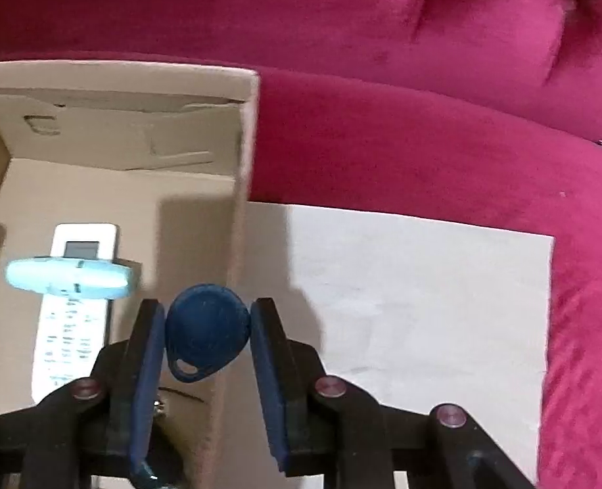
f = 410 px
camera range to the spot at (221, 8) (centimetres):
32.7
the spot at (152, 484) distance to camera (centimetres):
19.6
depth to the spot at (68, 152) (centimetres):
27.5
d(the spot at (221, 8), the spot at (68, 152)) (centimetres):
19.5
